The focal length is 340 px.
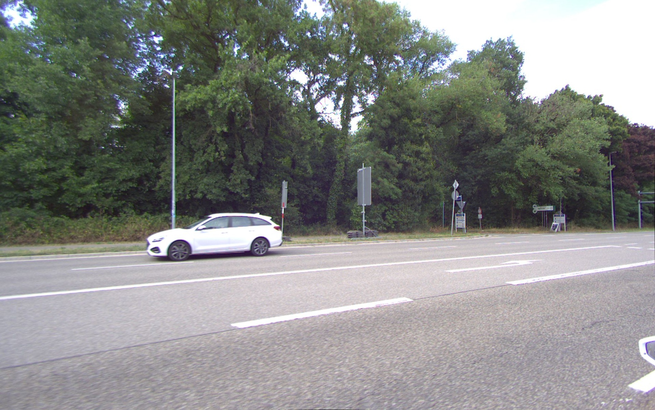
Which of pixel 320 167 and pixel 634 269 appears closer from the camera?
pixel 634 269

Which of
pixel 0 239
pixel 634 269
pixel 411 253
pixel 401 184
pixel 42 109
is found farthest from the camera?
pixel 401 184

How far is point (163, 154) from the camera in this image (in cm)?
2148

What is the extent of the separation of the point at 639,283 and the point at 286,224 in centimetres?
999

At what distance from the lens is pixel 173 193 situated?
61.8 feet

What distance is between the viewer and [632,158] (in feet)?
152

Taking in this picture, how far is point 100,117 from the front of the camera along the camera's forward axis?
57.9 ft

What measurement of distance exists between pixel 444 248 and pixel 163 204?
15.7 meters

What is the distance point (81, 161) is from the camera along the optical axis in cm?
1856

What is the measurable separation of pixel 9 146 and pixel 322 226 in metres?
17.9

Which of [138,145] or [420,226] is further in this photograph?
[420,226]

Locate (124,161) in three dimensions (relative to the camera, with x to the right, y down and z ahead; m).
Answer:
(-11.59, -2.49, 18.89)

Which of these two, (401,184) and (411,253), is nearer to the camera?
(411,253)

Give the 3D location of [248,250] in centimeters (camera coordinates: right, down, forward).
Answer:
(-315, 161, 1295)

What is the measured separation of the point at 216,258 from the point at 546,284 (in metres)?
9.13

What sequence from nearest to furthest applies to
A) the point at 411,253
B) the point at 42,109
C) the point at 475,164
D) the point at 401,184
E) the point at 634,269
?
the point at 634,269, the point at 411,253, the point at 42,109, the point at 401,184, the point at 475,164

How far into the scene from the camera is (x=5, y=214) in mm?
15445

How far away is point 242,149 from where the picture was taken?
20145 millimetres

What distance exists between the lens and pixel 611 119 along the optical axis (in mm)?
36565

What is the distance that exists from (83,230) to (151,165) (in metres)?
5.16

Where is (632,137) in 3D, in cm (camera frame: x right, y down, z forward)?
(4157, -917, 4613)

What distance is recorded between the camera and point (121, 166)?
19236mm

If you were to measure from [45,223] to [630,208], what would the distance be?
61.2 m
